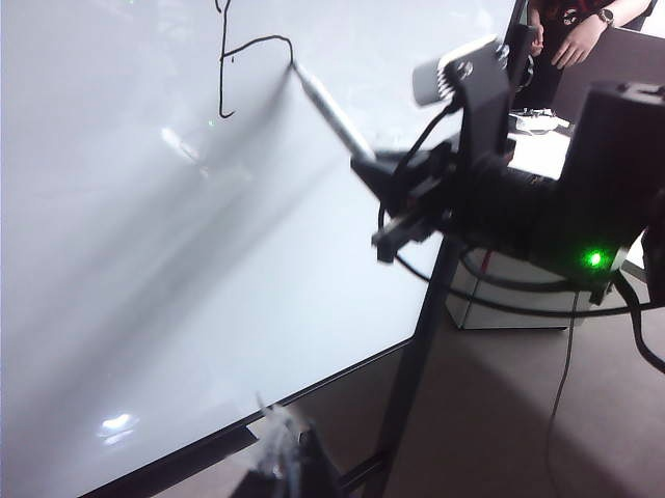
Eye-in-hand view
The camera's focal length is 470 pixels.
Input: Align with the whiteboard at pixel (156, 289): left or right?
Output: left
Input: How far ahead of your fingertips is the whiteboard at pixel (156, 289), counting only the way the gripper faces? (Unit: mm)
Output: 292 mm
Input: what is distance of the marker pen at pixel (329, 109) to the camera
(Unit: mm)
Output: 441 mm
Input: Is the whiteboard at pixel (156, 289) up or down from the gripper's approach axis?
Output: down
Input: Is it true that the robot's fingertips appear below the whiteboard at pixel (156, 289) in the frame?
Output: yes
